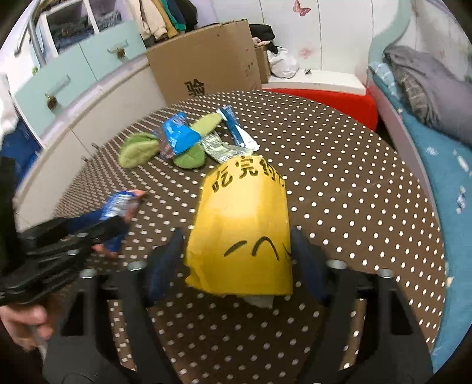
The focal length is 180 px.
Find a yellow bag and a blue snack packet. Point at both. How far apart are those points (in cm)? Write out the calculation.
Yellow bag: at (238, 247), depth ≈ 8.4 cm
Blue snack packet: at (182, 138), depth ≈ 18.9 cm
Gap across the image ≈ 10.0 cm
Depth gap = 18.9 - 8.4 = 10.5 cm
Straight-line distance = √(gap across the image² + depth gap²) = √(10.0² + 10.5²) = 14.5 cm
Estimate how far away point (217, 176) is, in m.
0.116
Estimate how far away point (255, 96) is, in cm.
26.6
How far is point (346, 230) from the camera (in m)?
0.116
